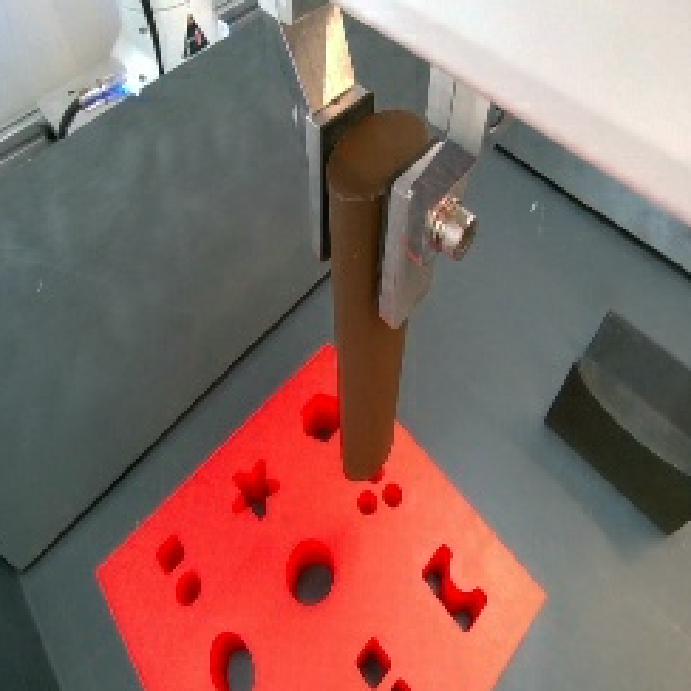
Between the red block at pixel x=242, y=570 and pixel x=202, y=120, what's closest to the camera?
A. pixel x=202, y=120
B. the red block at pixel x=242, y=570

B

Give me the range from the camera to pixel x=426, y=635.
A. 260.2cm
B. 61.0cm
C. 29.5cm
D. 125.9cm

C

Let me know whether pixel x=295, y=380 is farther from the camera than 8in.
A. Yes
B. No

A

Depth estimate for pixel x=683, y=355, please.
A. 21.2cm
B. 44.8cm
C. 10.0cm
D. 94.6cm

B

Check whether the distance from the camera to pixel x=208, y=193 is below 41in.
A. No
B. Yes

B

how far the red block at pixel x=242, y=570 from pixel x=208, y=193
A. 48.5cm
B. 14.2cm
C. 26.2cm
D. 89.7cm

C

